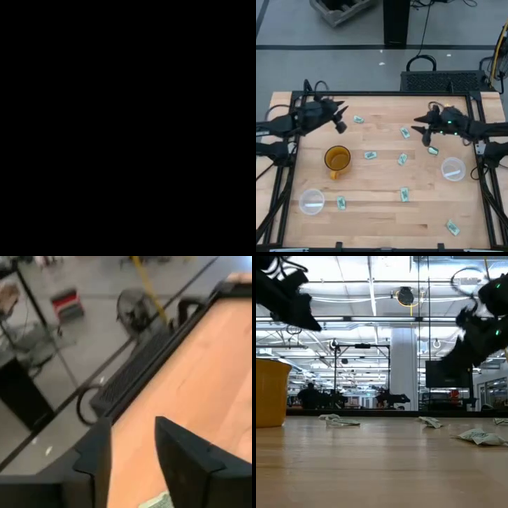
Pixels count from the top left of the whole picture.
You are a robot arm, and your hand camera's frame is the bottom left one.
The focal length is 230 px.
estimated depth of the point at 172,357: 0.51 m
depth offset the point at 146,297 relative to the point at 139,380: 1.20 m
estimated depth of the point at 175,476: 0.08 m
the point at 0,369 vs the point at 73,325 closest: the point at 0,369
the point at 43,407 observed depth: 1.69 m
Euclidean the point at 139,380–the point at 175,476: 0.38 m
